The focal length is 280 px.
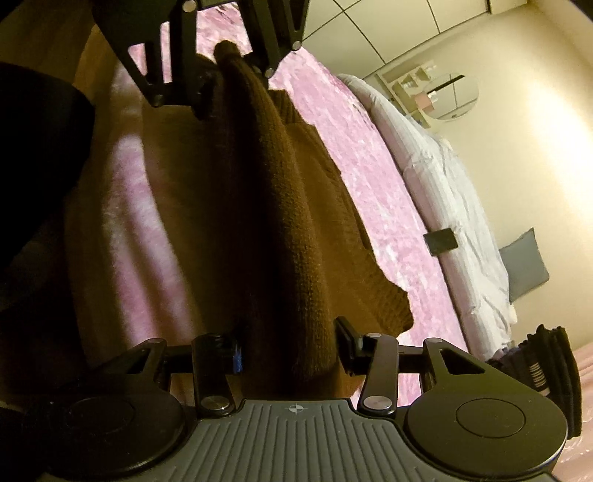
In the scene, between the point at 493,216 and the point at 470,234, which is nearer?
the point at 470,234

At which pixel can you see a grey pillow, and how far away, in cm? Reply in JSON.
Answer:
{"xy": [526, 260], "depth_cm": 147.1}

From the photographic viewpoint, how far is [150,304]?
126mm

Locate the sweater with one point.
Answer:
[297, 230]

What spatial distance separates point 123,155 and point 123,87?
6.5cm

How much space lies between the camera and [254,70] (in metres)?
0.15

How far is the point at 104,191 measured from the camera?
12.3 cm

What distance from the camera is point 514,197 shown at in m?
1.54

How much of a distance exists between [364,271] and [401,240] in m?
0.33

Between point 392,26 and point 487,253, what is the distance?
5.480 feet

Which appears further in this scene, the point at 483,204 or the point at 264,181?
the point at 483,204

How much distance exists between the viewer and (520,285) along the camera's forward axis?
4.826 feet

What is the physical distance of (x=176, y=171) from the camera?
6.42 inches

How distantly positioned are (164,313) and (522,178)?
223.1cm

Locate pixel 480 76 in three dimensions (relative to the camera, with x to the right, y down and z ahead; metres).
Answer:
(1.411, -1.424, 1.496)

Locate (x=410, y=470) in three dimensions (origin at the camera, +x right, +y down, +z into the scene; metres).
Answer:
(0.020, 0.039, 0.037)

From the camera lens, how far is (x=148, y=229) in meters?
0.14

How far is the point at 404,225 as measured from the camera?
2.098ft

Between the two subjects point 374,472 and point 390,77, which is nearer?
point 374,472
